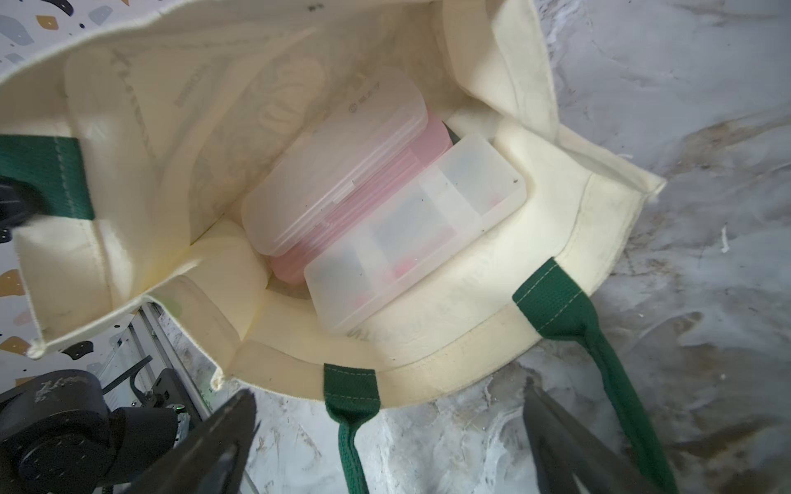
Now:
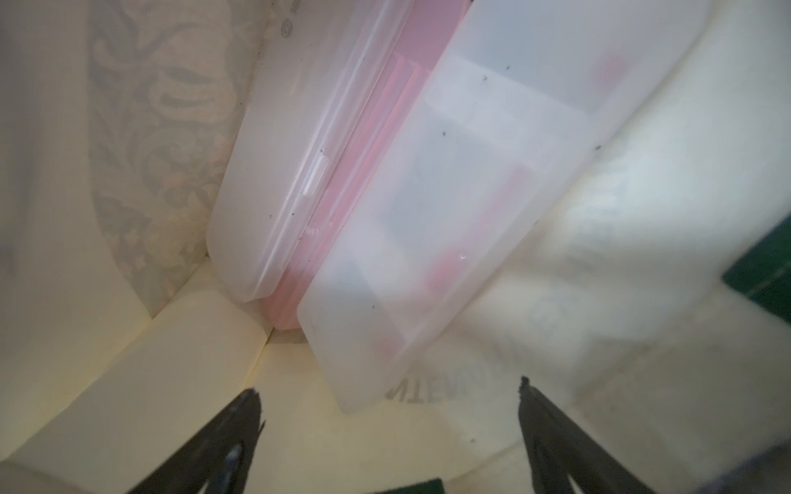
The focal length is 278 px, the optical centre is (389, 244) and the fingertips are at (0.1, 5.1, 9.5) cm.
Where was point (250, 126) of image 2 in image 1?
[307, 146]
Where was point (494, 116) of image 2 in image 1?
[445, 201]
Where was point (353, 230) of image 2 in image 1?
[359, 231]
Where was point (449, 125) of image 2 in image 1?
[425, 197]
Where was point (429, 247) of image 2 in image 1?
[400, 253]
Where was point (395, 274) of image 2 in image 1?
[376, 260]
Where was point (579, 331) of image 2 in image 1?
[458, 313]
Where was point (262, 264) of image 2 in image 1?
[288, 233]
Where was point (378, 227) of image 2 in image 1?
[375, 234]
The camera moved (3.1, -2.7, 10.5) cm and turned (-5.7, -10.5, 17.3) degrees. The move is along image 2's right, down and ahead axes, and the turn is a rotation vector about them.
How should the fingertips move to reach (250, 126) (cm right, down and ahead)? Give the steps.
In image 1: (307, 146)
Lens distortion: small
With the camera's turn undone = (307, 146) rotated by (5.7, 10.5, -17.3) degrees = (329, 141)
Shift in x = 329 - 250 = 79 px
Pixels from centre = 329 - 389 = -60 px
Depth = (focal length * move right - pixels from centre * move ahead) / shift = (278 * 3.1 - (-60) * 10.5) / 79 = (861.8 - (-630)) / 79 = 1491.8 / 79 = 18.9 cm
Right of the camera: about -9.5 cm
Down from the camera: about -7.5 cm
Offset = (right, down, depth) - fingertips = (-9.5, -7.5, 18.9) - (0.1, 5.1, 9.5) = (-9.6, -12.6, 9.4) cm
If I closed now, would that point be between the fingertips? no
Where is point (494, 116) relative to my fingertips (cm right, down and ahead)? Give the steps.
In image 1: (445, 201)
Lens distortion: small
With the camera's turn undone = (445, 201) rotated by (5.7, 10.5, -17.3) degrees = (481, 145)
Shift in y = 145 - 116 = 29 px
Pixels from centre = 145 - 244 = -99 px
Depth = (focal length * move down - pixels from centre * move ahead) / shift = (278 * (-2.7) - (-99) * 10.5) / 29 = (-750.6 - (-1039.5)) / 29 = 288.9 / 29 = 10.0 cm
Right of the camera: about 3.8 cm
Down from the camera: about -4.3 cm
Offset = (right, down, depth) - fingertips = (3.8, -4.3, 10.0) - (0.1, 5.1, 9.5) = (3.7, -9.4, 0.5) cm
If I closed now, would that point be between the fingertips? no
